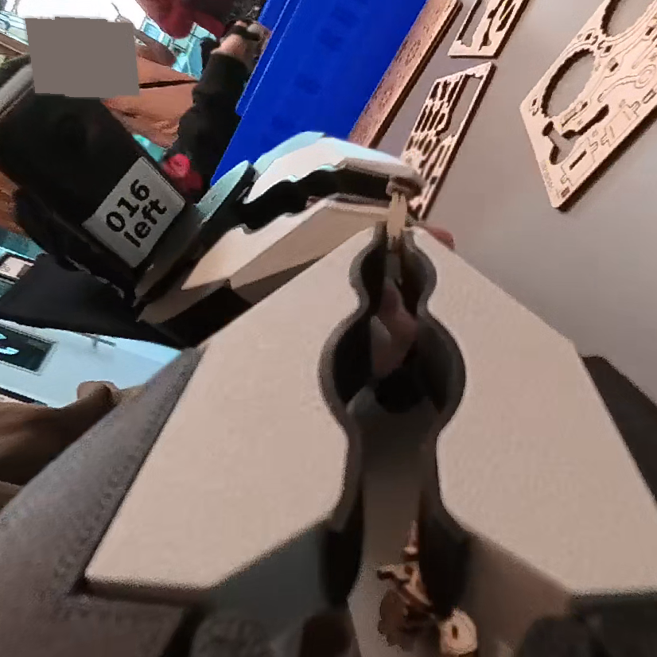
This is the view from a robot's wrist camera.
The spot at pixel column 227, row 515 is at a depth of 7.4 cm.
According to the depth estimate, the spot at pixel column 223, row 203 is 25.1 cm from the camera.
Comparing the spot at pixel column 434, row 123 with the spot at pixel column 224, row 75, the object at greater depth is the spot at pixel column 224, row 75.
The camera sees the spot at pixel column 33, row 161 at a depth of 24.8 cm.
